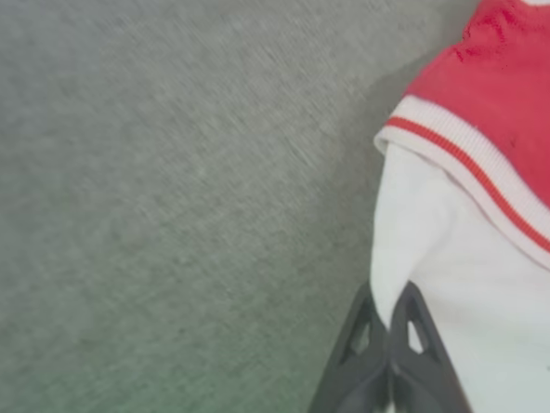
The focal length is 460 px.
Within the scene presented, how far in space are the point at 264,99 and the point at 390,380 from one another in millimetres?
102

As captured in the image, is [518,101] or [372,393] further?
[518,101]

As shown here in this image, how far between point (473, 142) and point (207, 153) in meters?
0.08

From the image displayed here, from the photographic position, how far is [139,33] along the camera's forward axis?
0.16 meters

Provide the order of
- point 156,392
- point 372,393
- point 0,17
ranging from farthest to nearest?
point 0,17, point 156,392, point 372,393

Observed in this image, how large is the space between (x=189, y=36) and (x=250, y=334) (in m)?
0.10

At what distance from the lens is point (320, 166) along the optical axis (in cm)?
14.6

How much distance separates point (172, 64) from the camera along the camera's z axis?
6.08 inches

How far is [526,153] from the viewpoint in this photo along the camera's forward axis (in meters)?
0.13

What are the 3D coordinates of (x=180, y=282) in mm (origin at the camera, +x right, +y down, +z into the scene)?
(-25, 20, 133)

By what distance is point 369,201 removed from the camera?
0.14m

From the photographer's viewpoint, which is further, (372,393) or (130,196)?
(130,196)

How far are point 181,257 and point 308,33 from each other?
8.6cm

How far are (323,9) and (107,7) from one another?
2.70 inches

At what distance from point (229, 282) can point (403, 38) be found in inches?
4.18

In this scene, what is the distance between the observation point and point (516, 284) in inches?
4.69

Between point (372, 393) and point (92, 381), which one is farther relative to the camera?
point (92, 381)

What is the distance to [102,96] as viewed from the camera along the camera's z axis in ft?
0.49

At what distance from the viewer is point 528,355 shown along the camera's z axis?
0.11 meters

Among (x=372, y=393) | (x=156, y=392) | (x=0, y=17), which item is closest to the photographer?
(x=372, y=393)

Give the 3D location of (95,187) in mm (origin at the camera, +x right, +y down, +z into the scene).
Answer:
(-48, -5, 140)

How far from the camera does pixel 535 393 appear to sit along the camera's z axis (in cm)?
11.3

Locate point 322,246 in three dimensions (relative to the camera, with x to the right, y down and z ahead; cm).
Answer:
(1.4, 1.2, 13.7)
